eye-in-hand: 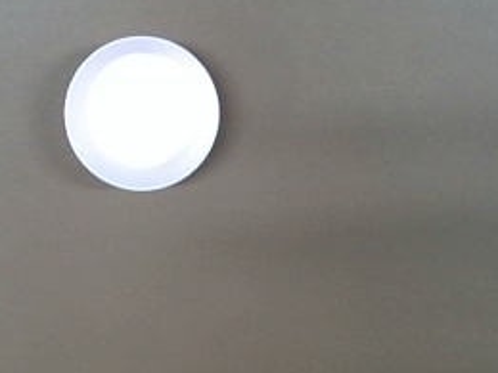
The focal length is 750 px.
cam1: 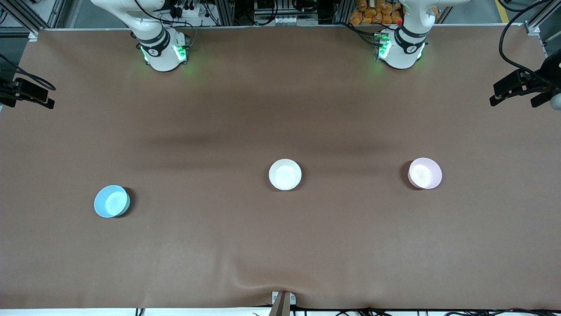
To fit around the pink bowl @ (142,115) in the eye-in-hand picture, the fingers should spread 0.122m.
